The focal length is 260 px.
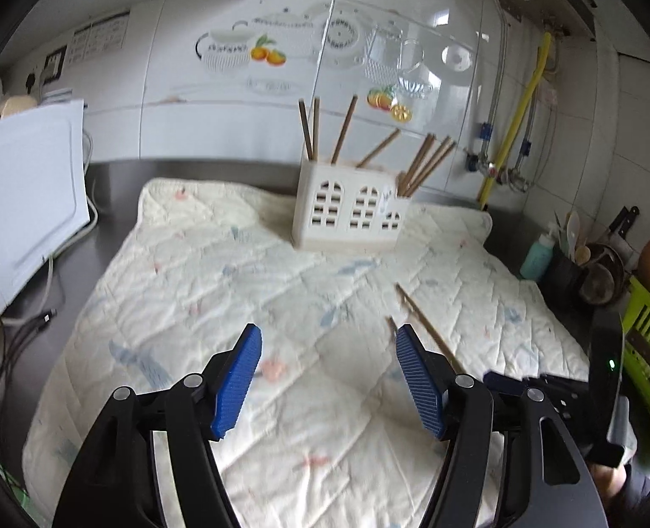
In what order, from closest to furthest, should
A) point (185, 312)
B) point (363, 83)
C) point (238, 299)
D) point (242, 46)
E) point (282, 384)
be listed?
1. point (282, 384)
2. point (185, 312)
3. point (238, 299)
4. point (242, 46)
5. point (363, 83)

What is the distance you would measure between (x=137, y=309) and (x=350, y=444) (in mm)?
258

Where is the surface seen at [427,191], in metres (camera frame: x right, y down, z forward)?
(0.221, -0.157, 0.525)

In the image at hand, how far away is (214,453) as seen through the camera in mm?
141

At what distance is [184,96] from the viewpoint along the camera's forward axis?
0.353 meters

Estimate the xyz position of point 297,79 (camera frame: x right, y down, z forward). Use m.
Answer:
(-0.051, -0.328, 0.380)

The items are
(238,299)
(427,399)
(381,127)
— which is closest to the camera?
(427,399)

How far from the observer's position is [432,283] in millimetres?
406

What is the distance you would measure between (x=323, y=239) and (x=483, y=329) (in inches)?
11.16

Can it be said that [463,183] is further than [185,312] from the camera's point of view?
Yes

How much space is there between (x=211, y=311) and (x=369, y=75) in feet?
1.544

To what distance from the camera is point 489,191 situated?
547mm

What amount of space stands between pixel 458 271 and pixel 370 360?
31.2 centimetres

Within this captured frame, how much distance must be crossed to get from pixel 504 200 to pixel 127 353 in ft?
2.731

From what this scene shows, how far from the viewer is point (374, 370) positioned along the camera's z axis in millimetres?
242

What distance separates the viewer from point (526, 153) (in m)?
0.463

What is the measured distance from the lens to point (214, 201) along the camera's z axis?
43.7 cm

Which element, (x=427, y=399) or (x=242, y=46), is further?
(x=242, y=46)

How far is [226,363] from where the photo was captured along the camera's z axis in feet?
0.280

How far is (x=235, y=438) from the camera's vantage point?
157 mm

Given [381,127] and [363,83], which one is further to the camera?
[381,127]

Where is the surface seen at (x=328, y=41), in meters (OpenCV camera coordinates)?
(0.004, -0.399, 0.345)

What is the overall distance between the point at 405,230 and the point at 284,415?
0.457 m
